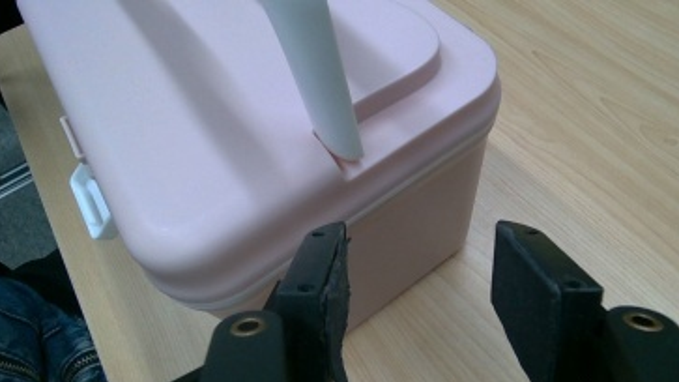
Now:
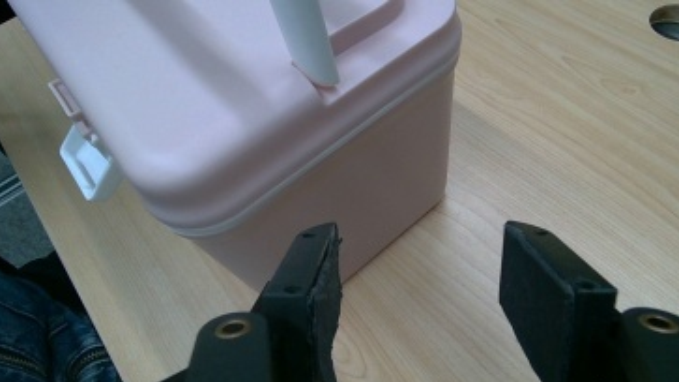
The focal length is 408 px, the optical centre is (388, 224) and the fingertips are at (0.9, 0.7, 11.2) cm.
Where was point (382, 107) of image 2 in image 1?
[407, 178]
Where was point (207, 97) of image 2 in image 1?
[220, 165]
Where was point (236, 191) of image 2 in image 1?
[246, 270]
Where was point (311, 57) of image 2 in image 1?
[333, 127]
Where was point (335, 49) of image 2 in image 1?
[360, 116]
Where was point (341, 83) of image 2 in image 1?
[365, 156]
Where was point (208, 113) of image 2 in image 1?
[219, 188]
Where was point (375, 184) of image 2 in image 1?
[393, 243]
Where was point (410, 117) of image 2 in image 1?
[437, 182]
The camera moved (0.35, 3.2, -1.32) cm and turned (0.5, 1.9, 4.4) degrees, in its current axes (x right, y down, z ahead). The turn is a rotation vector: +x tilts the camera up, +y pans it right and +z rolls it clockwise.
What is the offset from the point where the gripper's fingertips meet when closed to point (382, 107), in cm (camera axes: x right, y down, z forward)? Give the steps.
Match in image 1: (407, 178)
Lens distortion: small
Corrected for the turn = (407, 178) rotated by (-0.5, -1.9, -4.4) degrees = (390, 181)
Disparity in y = 181 − 107 = 74 px
Pixels from centre = 181 − 224 = -43 px
Depth = (focal length × move down − pixels from centre × move ahead) / disparity = (408 × 3.2 − (-43) × (-1.32)) / 74 = (1305.6 − 56.76) / 74 = 1248.84 / 74 = 16.9 cm
Right of the camera = (x − centre x) × depth / focal length = (382 − 388) × 16.9 / 408 = -0.2 cm
Down from the camera = (y − centre y) × depth / focal length = (107 − 224) × 16.9 / 408 = -4.8 cm
Offset = (right, down, depth) − fingertips = (-0.2, -4.8, 16.9) − (0.9, 0.7, 11.2) = (-1.1, -5.5, 5.7) cm
Between the fingers? no
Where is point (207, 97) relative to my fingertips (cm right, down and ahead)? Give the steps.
Match in image 1: (220, 165)
Lens distortion: small
Corrected for the turn = (220, 165) rotated by (-0.5, -1.9, -4.4) degrees = (200, 182)
Disparity in y = 182 − 97 = 85 px
Pixels from centre = 182 − 224 = -42 px
Depth = (focal length × move down − pixels from centre × move ahead) / disparity = (408 × 3.2 − (-42) × (-1.32)) / 85 = (1305.6 − 55.44) / 85 = 1250.16 / 85 = 14.7 cm
Right of the camera = (x − centre x) × depth / focal length = (207 − 388) × 14.7 / 408 = -6.5 cm
Down from the camera = (y − centre y) × depth / focal length = (97 − 224) × 14.7 / 408 = -4.6 cm
Offset = (right, down, depth) − fingertips = (-6.5, -4.6, 14.7) − (0.9, 0.7, 11.2) = (-7.4, -5.3, 3.5) cm
Between the fingers? no
